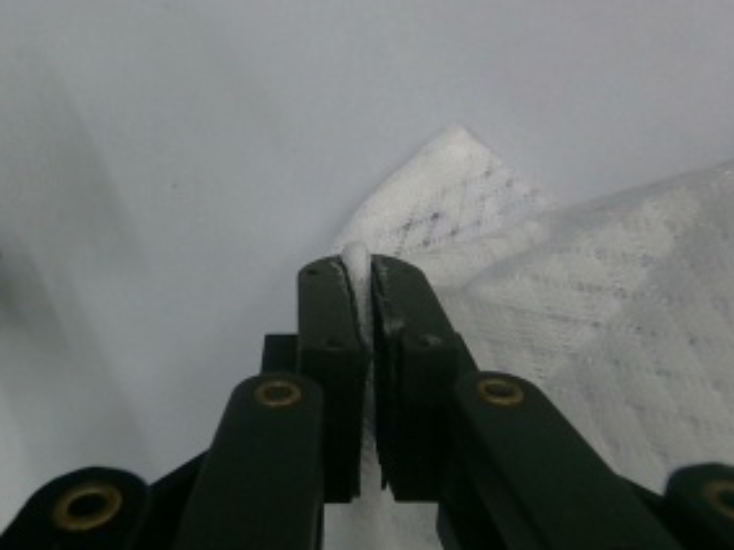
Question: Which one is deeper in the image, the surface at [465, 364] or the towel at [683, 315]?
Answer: Farther: the towel at [683, 315]

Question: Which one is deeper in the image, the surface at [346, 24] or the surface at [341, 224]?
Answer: Farther: the surface at [346, 24]

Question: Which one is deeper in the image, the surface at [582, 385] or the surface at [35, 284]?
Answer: Farther: the surface at [35, 284]

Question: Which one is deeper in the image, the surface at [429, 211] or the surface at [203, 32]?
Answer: Farther: the surface at [203, 32]

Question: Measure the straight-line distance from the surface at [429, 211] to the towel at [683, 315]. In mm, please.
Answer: It's about 63mm.

